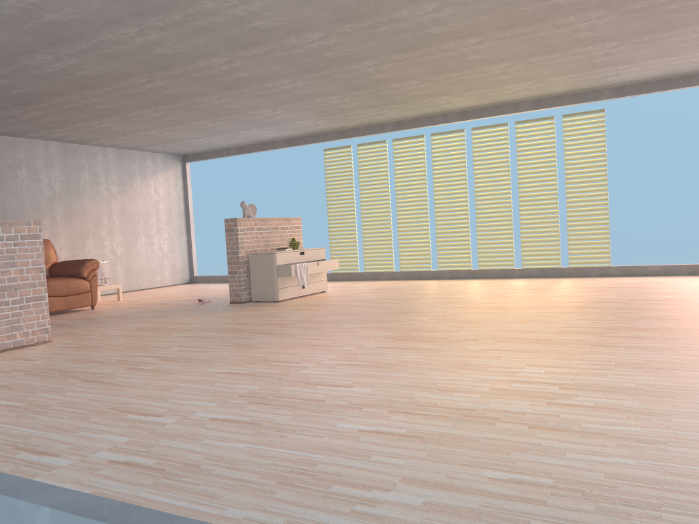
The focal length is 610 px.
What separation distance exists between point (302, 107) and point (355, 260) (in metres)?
2.95

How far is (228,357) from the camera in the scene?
13.3 ft

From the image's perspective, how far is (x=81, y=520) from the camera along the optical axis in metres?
1.47

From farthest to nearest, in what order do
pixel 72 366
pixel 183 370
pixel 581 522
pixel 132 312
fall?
1. pixel 132 312
2. pixel 72 366
3. pixel 183 370
4. pixel 581 522

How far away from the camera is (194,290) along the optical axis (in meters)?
9.87

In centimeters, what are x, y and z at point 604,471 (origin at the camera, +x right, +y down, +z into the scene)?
(79, 65, 188)

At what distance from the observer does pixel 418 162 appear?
366 inches

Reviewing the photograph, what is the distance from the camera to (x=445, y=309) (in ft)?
19.1

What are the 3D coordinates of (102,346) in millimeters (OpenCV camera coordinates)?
(-1979, 676, 4854)

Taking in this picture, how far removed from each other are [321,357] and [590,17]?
3660 mm

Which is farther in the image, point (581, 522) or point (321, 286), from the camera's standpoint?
point (321, 286)

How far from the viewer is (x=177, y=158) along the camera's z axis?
37.9 ft

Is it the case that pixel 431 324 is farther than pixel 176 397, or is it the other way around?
pixel 431 324

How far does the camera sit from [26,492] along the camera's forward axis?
163 centimetres

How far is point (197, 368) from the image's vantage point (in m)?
3.79

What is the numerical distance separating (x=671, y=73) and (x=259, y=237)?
17.8 ft

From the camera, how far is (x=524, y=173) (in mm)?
8532

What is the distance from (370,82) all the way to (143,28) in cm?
281

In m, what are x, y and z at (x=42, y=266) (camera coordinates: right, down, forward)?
(-2.63, 0.04, 5.18)

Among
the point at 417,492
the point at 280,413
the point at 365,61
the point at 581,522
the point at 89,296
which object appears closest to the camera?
the point at 581,522

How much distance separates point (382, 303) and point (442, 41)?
2738 millimetres

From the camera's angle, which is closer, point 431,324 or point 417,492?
point 417,492

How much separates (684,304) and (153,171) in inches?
351
